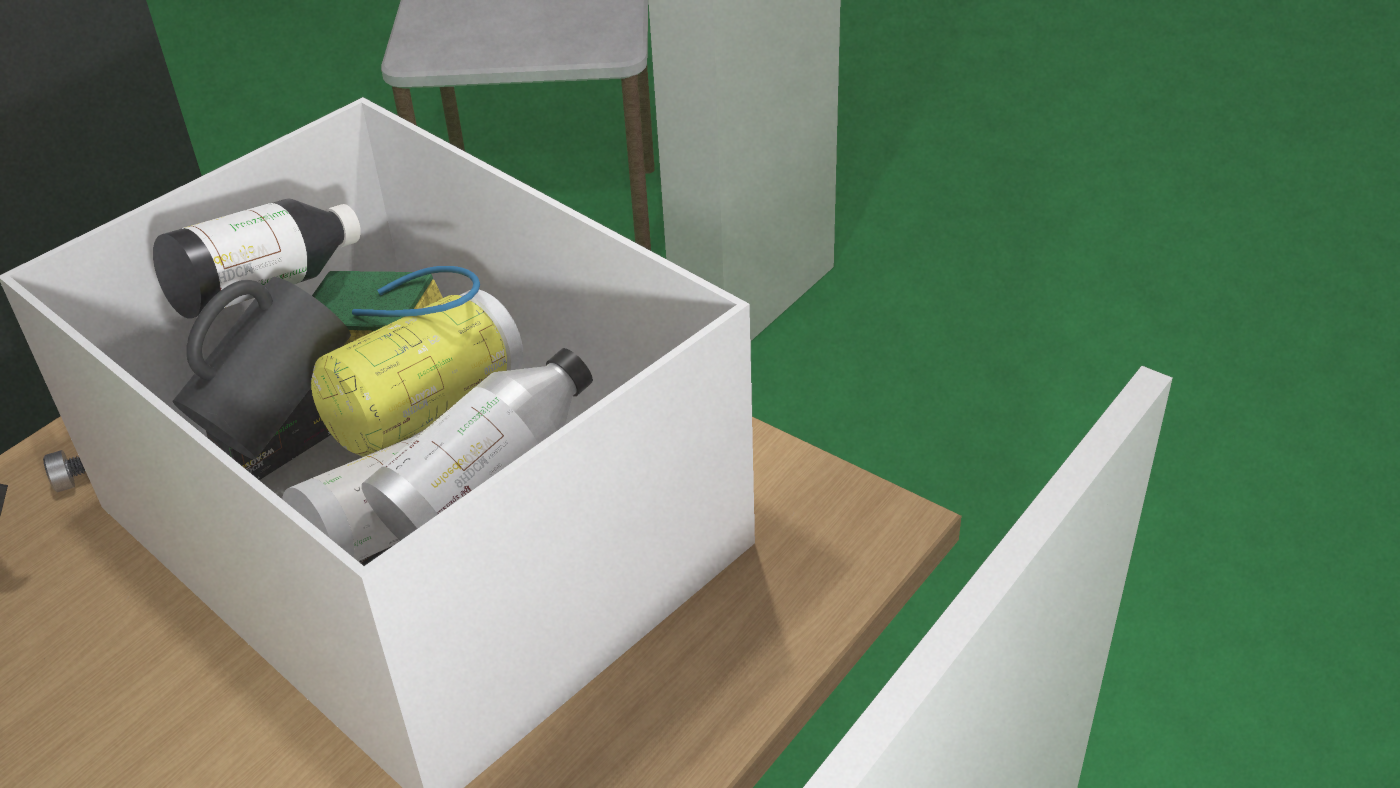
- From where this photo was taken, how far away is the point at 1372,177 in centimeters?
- 283.6 cm
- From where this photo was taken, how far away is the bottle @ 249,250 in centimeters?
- 99.8 cm
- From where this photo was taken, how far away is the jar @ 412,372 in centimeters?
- 95.7 cm
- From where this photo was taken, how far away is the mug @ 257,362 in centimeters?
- 96.7 cm
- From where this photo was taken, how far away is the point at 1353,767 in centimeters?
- 184.8 cm
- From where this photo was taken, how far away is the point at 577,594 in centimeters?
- 90.6 cm
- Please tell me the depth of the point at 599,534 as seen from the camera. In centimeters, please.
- 89.4 cm
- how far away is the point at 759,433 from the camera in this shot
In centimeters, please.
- 113.8 cm
